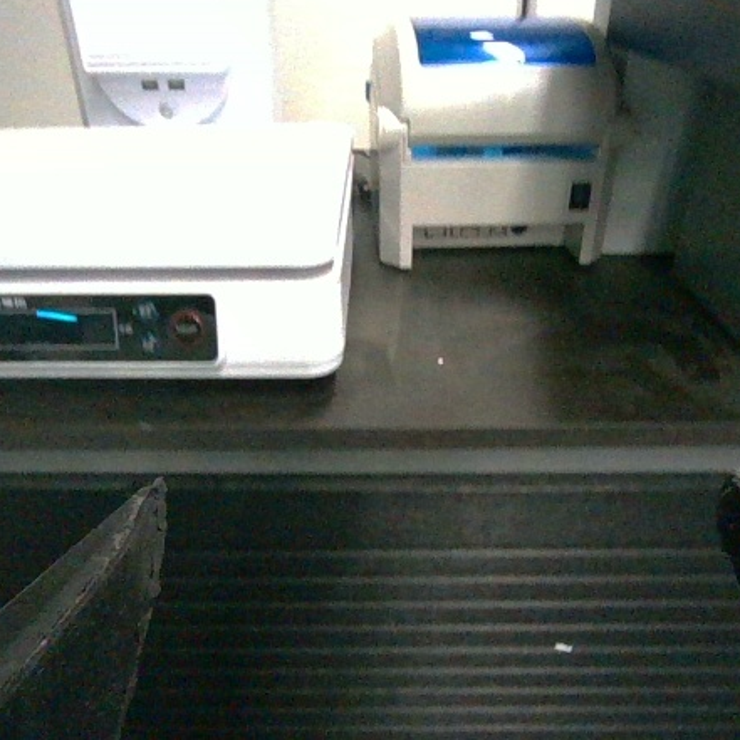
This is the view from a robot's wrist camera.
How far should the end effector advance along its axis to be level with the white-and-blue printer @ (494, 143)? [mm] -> The approach depth from the fingertips to the white-and-blue printer @ (494, 143) is about 415mm.
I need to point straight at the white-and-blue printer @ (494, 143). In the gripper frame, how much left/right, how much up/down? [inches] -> The sideways and vertical offset from the gripper's axis to the white-and-blue printer @ (494, 143) is 2.8in right and 1.7in down.
